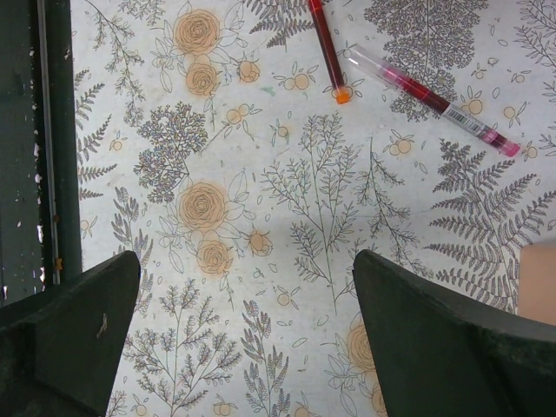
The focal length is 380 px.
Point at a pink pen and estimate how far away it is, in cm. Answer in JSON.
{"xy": [367, 62], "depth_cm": 28.8}
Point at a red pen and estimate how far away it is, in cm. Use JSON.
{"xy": [329, 58], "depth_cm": 29.0}
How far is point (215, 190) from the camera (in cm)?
30.5
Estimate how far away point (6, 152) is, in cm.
33.1
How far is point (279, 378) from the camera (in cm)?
29.1
